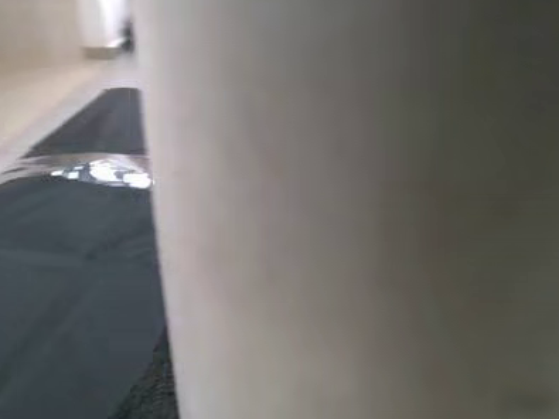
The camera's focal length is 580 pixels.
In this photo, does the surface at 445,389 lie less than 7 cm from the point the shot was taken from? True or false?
true

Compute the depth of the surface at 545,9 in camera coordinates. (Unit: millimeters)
43 mm

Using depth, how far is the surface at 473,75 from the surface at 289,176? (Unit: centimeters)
1.7 cm

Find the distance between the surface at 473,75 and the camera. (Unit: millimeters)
44 mm

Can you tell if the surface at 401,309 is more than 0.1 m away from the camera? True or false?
false

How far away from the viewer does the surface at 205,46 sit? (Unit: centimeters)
5.0 cm

